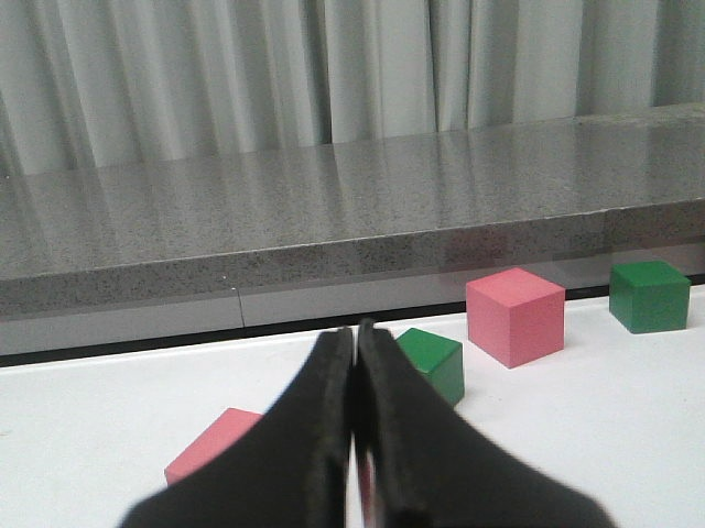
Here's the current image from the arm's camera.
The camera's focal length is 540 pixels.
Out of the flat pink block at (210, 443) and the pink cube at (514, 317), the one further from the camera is the pink cube.
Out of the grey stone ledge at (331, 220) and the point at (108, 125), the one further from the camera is the point at (108, 125).
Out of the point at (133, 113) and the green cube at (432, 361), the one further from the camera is the point at (133, 113).
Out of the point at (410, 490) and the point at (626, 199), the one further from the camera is the point at (626, 199).
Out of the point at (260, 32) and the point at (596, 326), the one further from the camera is the point at (260, 32).
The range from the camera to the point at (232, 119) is 1.13m.
